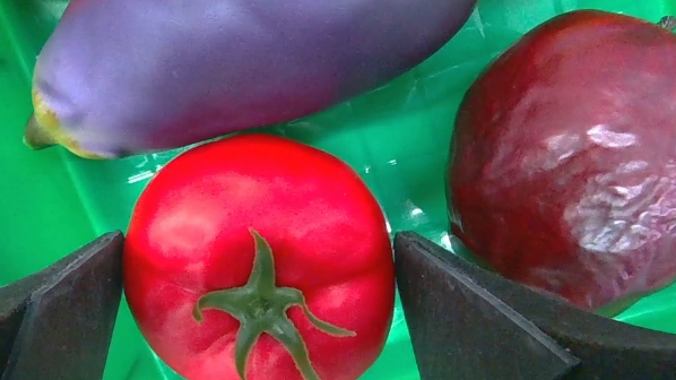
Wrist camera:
Q: What's the spacing between the jaw tips and the red tomato at x=259, y=240? Tell me briefly.
A: Approximately 2.5 centimeters.
